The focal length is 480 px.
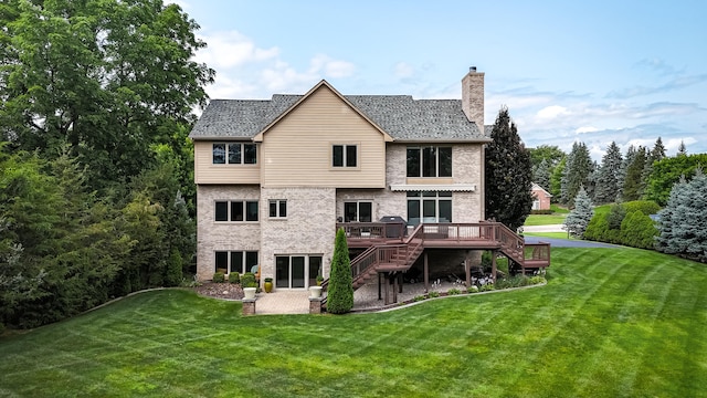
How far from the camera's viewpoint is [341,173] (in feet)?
83.6

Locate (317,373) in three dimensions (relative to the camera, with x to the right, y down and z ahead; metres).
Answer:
(-1.00, 4.85, 13.30)

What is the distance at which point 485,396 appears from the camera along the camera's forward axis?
38.3 ft

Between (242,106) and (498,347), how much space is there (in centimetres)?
2111

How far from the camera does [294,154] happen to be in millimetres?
25297

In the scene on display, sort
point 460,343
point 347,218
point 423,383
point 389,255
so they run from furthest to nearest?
point 347,218 → point 389,255 → point 460,343 → point 423,383

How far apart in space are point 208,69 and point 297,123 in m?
13.9

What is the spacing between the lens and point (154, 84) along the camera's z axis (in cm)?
3030

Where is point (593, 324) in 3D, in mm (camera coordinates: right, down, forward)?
(8286, 4324, 16453)

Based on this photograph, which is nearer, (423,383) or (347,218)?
(423,383)

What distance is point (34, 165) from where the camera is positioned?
743 inches

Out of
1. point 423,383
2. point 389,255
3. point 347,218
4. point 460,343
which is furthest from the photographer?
point 347,218

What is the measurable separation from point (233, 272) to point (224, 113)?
9.45m

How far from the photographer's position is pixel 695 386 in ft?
39.7

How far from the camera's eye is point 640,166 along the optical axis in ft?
262

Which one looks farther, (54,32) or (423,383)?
(54,32)

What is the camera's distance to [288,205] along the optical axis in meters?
25.4

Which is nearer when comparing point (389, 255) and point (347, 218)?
point (389, 255)

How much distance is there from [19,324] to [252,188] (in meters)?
12.5

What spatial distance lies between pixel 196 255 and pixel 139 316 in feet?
33.0

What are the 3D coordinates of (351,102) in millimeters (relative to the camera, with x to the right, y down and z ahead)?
(-96, -5572, 27500)

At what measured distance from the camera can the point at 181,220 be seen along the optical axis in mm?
27609

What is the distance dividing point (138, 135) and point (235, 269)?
35.9 ft
